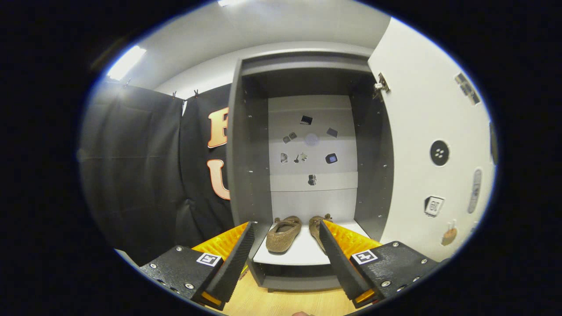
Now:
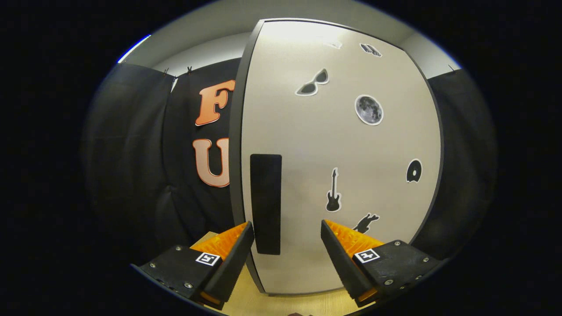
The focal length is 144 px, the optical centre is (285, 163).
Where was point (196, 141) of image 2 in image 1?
[210, 161]
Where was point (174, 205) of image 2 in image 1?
[192, 217]
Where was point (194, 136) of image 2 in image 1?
[208, 157]
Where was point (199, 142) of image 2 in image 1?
[213, 162]
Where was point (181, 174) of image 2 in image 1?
[199, 189]
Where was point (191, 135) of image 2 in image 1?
[205, 156]
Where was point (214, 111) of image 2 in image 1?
[223, 134]
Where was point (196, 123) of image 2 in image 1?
[209, 145]
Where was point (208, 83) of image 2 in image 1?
[215, 107]
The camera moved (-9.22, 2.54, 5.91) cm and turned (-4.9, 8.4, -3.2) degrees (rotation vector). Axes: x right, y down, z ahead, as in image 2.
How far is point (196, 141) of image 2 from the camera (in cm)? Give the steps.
In image 1: (210, 161)
Lens distortion: too large to triangulate
Depth ~ 65.3 cm
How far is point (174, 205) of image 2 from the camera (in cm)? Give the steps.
In image 1: (192, 217)
Lens distortion: too large to triangulate
Depth ~ 65.0 cm
